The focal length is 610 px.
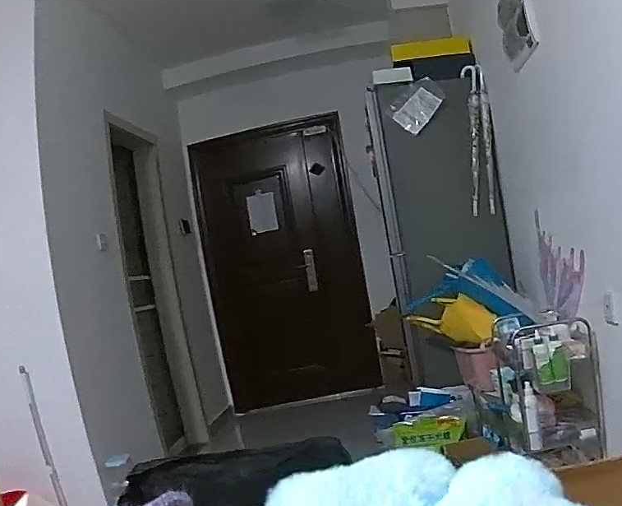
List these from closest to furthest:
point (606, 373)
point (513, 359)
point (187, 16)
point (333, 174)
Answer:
1. point (606, 373)
2. point (513, 359)
3. point (187, 16)
4. point (333, 174)

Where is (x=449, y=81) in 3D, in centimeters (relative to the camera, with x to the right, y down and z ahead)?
(62.2, -84.1, 282.4)

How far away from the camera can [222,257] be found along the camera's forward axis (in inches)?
185.73

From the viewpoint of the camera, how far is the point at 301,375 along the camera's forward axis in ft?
15.260

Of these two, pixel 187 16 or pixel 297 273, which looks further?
pixel 297 273

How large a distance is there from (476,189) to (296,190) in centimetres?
209.3

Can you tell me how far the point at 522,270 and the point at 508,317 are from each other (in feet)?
1.764

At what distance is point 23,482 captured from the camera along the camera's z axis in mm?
2505

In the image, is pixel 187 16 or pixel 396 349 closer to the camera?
pixel 187 16

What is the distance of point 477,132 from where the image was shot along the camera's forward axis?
279.2 centimetres

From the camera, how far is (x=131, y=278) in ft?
11.698

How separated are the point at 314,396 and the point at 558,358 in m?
3.206

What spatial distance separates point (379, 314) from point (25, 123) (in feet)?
9.141

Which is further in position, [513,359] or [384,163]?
[384,163]

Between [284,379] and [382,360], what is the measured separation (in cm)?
78.3

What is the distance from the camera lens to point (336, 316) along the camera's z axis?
15.201 feet

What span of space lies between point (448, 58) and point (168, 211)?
7.117ft

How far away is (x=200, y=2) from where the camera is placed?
358.4cm

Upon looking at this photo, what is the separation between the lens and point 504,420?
6.550ft

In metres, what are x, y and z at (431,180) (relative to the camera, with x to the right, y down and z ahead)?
(0.548, -0.345, 2.821)

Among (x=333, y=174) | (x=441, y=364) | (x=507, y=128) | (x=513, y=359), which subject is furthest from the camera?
(x=333, y=174)

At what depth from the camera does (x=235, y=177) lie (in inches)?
186.22

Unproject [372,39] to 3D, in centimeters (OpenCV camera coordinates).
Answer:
(38.9, -161.1, 440.1)
